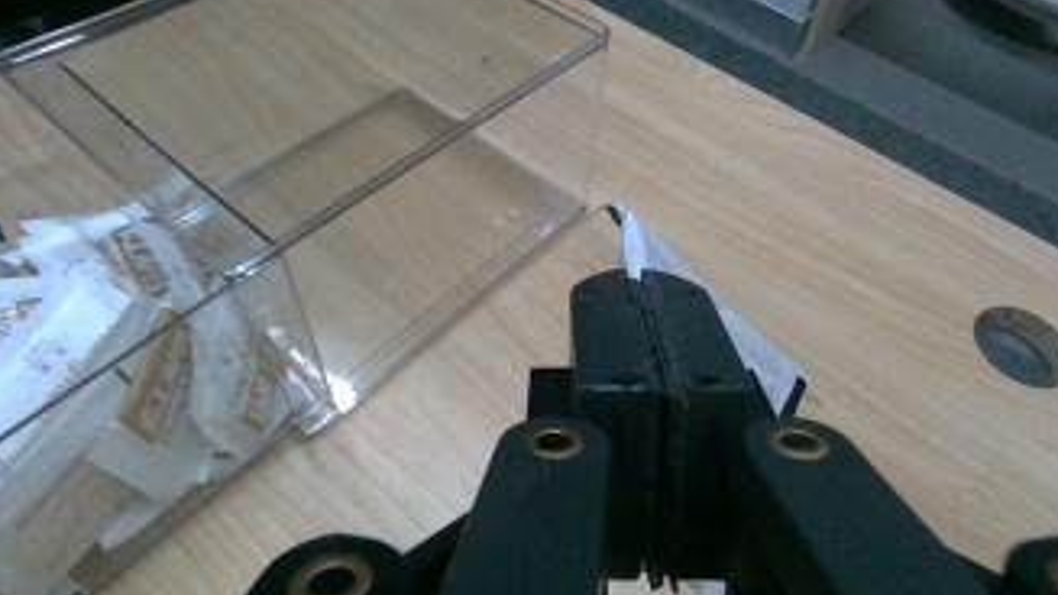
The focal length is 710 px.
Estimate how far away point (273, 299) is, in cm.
22.8
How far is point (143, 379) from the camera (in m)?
0.23
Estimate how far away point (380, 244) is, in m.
0.26
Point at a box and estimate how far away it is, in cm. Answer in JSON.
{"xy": [321, 114], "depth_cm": 40.9}
